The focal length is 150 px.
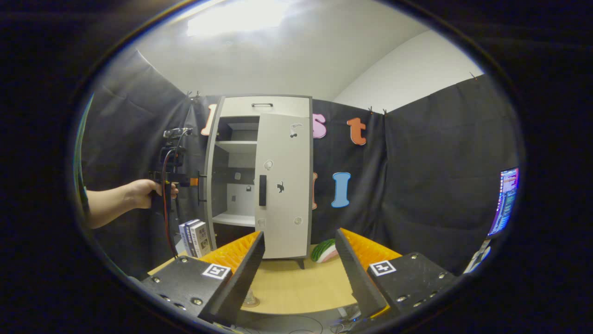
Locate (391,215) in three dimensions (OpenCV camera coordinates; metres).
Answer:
(0.830, 0.441, 1.058)

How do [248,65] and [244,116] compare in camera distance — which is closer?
[244,116]

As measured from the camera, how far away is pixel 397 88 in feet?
3.705

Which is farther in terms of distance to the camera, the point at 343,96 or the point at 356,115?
the point at 343,96

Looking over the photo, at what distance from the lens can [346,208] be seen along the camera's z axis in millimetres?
1124

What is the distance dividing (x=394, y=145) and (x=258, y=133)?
1210 millimetres

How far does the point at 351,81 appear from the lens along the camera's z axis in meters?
2.055

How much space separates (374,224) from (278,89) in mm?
2782

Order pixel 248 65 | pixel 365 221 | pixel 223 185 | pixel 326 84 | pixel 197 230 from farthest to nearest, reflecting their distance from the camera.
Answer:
pixel 326 84, pixel 248 65, pixel 365 221, pixel 223 185, pixel 197 230

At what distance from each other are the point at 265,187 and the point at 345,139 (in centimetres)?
84.2

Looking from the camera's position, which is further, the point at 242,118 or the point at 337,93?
the point at 337,93

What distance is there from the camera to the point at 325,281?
0.578 metres

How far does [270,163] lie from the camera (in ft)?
2.242

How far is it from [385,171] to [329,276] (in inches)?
43.12

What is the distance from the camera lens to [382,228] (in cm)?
110.3

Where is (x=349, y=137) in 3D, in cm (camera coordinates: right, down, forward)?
(44.9, -32.0, 118.4)

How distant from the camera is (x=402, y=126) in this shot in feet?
3.527

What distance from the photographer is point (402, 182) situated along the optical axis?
103.1cm

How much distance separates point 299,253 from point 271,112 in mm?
861

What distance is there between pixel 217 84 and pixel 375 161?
277.5cm

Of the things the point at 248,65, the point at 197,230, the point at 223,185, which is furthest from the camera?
the point at 248,65

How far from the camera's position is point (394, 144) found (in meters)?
1.168

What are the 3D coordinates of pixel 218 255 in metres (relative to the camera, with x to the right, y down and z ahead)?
(-0.065, 0.080, 0.092)
